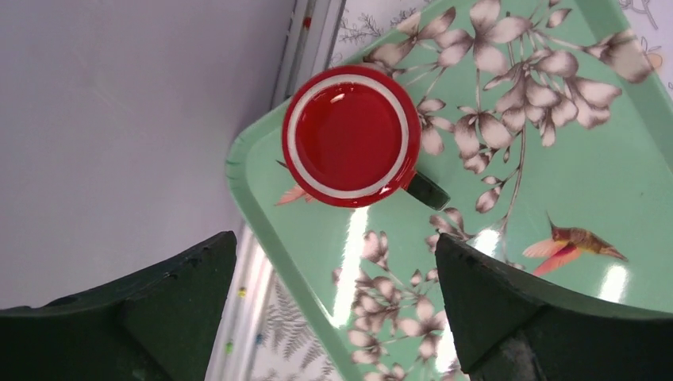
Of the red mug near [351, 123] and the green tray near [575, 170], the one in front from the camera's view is the red mug.
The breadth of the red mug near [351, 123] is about 7.9 centimetres.
